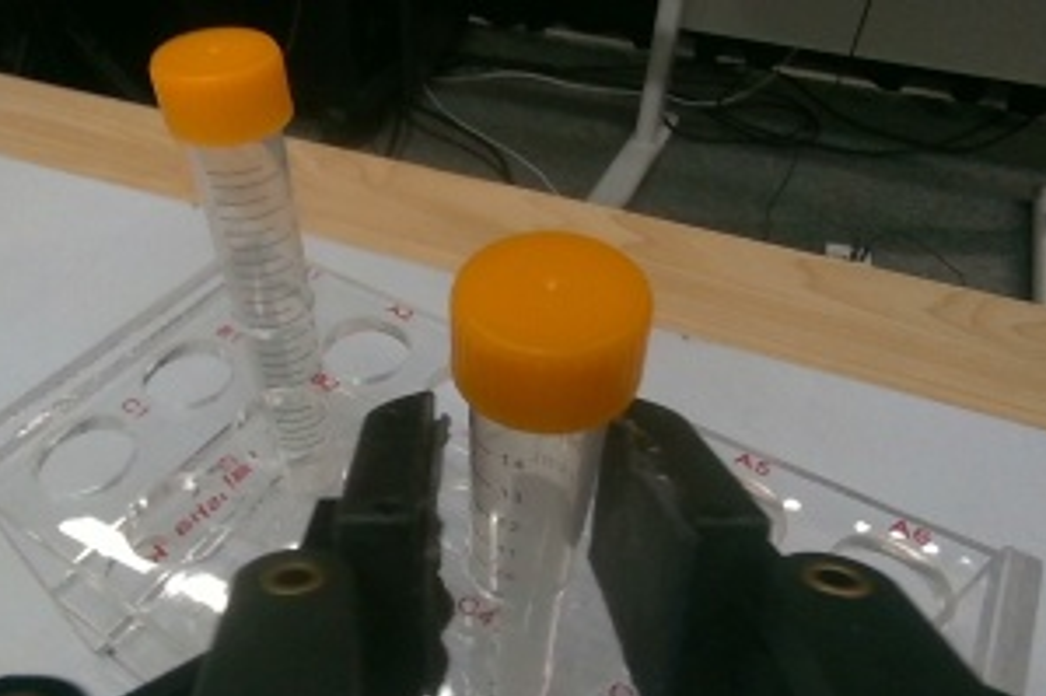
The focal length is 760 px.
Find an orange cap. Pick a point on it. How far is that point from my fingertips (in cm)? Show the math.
Where the fingertips would meet: pixel (502, 462), depth ≈ 11.2 cm
Orange cap: pixel (550, 299), depth ≈ 6.4 cm
Forward = object depth - fingertip depth = 6.4 - 11.2 = -4.8 cm
Right of the fingertips ≈ 0.0 cm
Down from the fingertips ≈ -1.7 cm
Total distance = sqrt(forward^2 + right^2 + down^2) = sqrt((-4.8)^2 + 0.0^2 + (-1.7)^2) = 5.1 cm
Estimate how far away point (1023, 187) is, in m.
1.476
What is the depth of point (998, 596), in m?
0.189
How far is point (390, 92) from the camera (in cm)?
159.2
